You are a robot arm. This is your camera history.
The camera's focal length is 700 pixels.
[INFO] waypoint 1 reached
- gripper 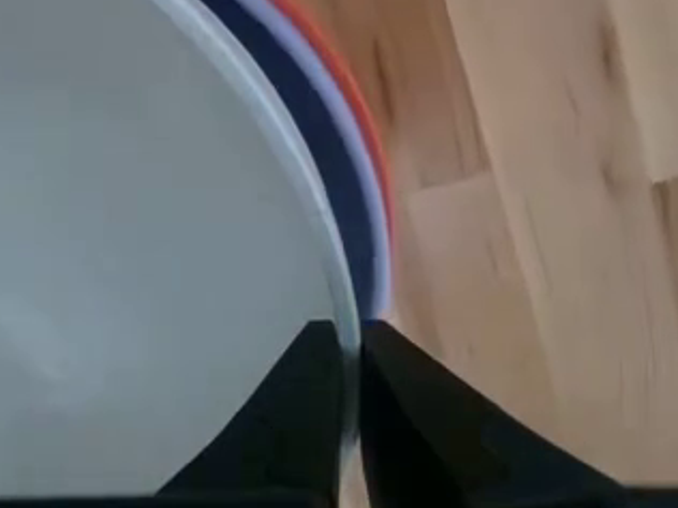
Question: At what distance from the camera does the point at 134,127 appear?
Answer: 11.9 centimetres

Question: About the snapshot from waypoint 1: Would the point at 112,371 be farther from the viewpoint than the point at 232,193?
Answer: yes

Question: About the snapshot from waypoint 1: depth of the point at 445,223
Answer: 23.7 centimetres

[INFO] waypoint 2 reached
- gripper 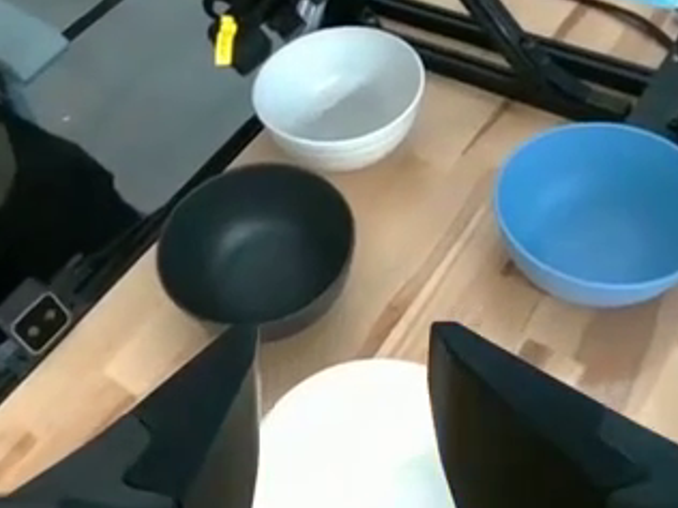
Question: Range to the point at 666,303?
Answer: 54.4 centimetres

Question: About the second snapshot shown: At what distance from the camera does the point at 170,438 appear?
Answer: 6.8 centimetres

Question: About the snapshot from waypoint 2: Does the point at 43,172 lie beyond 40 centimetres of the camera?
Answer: yes

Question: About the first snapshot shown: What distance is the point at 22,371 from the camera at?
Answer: 14.7 centimetres

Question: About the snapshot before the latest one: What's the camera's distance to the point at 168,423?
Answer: 14.0 centimetres

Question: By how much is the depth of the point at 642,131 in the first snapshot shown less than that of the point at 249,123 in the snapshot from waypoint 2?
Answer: 48.0 centimetres

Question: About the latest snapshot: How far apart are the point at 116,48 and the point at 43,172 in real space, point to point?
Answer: 134.2 centimetres

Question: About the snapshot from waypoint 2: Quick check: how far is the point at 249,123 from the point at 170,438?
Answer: 65.2 centimetres

